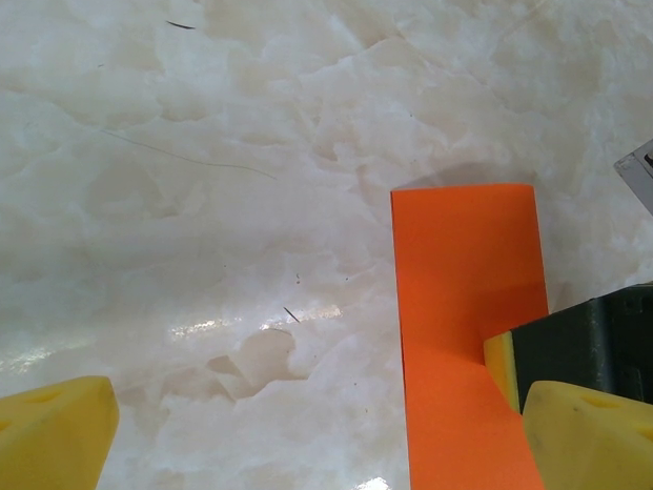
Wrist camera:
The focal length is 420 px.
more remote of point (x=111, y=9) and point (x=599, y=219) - Point (x=599, y=219)
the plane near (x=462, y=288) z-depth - 24 centimeters
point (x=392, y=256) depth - 22 centimeters
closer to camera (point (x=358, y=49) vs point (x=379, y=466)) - Point (x=379, y=466)
